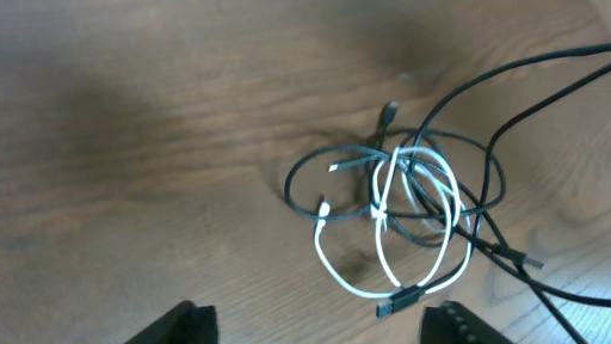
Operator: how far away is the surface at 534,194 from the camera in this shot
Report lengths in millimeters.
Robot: 467 millimeters
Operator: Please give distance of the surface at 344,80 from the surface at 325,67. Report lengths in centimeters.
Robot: 2.4 centimeters
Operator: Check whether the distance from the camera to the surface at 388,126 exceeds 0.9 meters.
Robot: No
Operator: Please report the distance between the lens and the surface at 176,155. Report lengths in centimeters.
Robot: 31.5 centimeters
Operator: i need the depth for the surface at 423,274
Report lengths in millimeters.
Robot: 367 millimeters
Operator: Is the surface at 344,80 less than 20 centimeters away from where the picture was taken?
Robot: No
